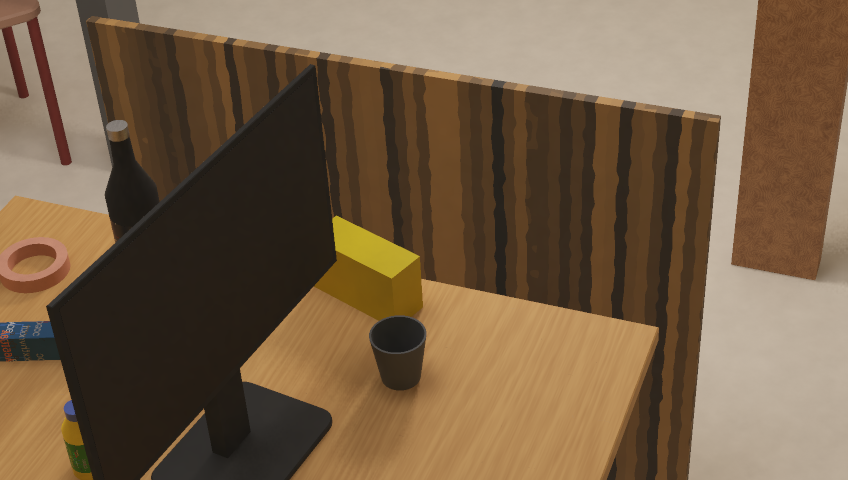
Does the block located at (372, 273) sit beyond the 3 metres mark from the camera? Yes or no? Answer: No
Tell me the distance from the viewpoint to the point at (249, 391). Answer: 2.08 metres
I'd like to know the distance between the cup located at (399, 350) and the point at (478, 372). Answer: 0.12 metres
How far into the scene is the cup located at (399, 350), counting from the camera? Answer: 2.11 metres
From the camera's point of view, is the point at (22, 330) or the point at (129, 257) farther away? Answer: The point at (22, 330)
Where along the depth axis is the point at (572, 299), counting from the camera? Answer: 2.60 metres
